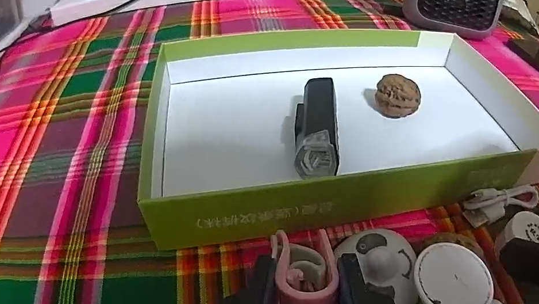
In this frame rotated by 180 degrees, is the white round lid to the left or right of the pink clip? Left.
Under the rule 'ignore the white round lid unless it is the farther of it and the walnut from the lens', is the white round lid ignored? Yes.
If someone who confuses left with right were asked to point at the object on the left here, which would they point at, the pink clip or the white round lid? The white round lid.
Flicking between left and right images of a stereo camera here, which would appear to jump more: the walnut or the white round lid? The white round lid.
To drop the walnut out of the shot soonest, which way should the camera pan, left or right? Left.
